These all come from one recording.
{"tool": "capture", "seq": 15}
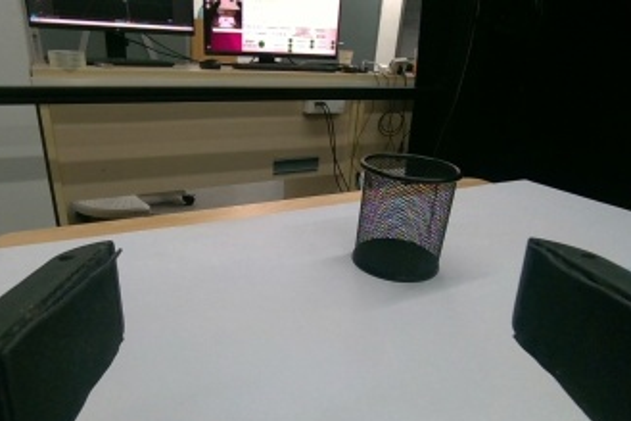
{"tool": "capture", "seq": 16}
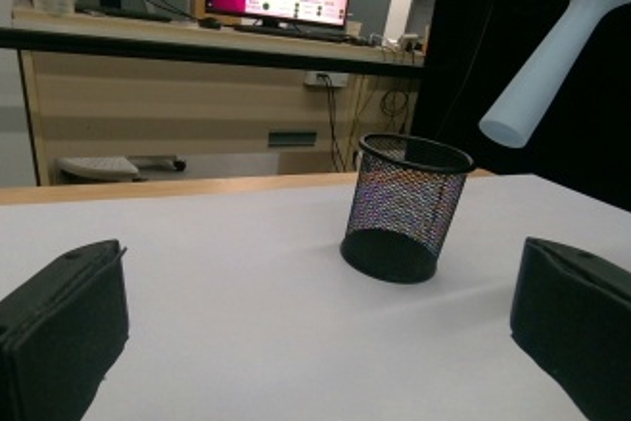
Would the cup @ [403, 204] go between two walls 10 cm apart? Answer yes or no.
Yes
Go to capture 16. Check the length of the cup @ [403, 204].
12.6 cm
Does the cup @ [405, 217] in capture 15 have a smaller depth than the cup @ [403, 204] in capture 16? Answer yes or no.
No
